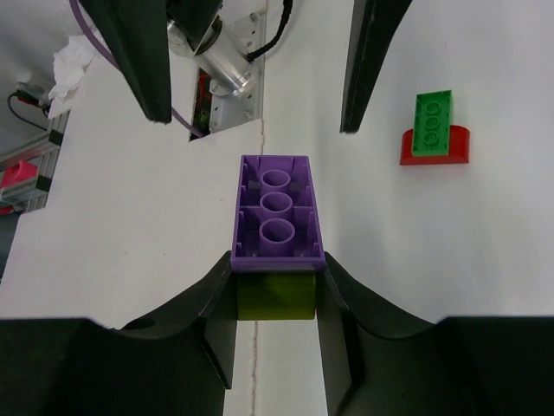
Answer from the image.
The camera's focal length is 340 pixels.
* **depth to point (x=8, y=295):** 641 mm
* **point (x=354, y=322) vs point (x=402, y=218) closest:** point (x=354, y=322)
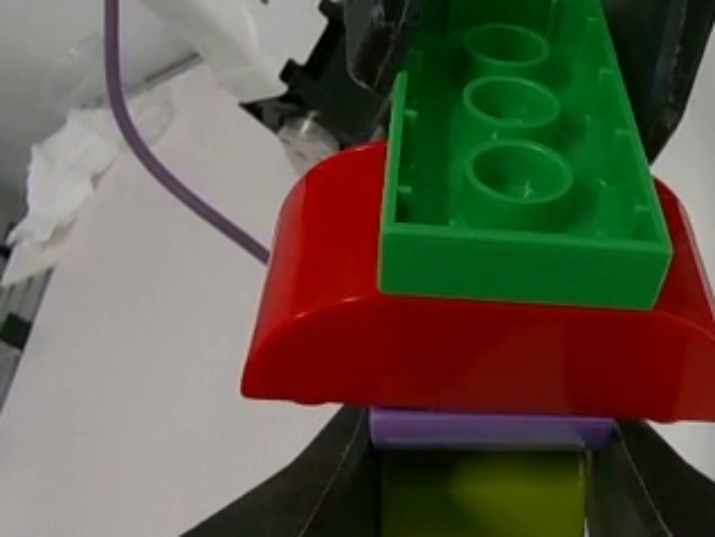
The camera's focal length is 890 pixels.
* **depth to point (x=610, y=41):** 126 mm
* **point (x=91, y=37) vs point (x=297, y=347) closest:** point (x=297, y=347)
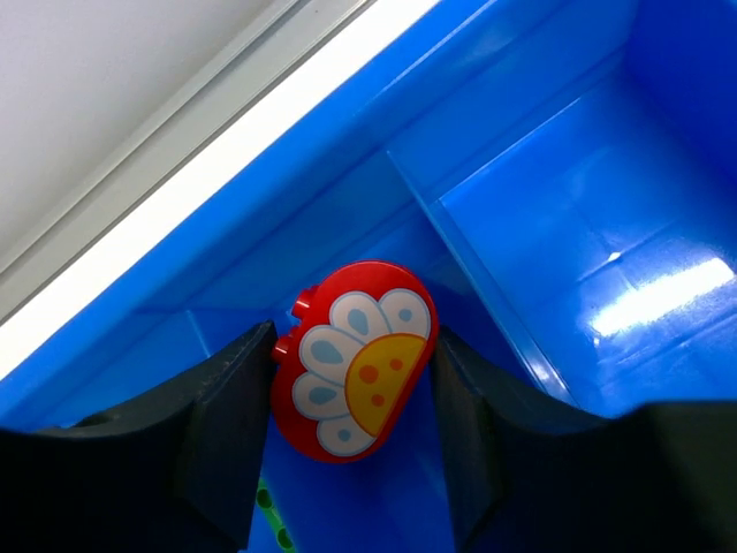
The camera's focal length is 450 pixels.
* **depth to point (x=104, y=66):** 226 mm
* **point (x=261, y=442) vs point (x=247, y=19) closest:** point (x=261, y=442)
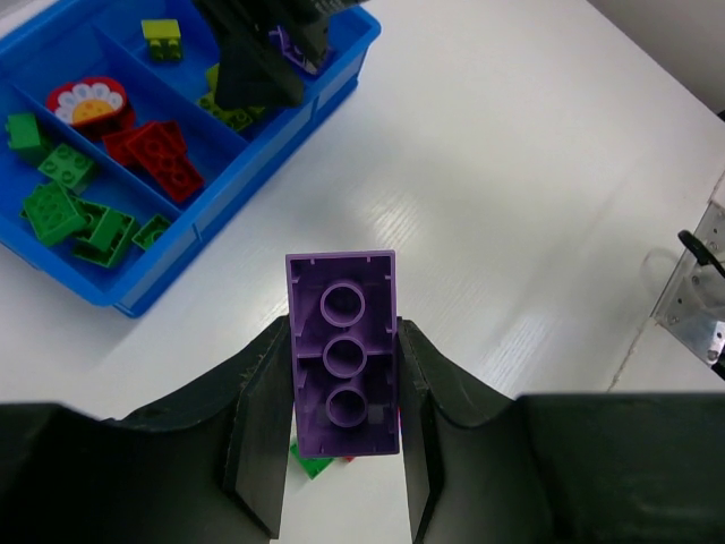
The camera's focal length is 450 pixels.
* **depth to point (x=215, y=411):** 71 mm
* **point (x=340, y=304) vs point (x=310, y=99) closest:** point (x=340, y=304)
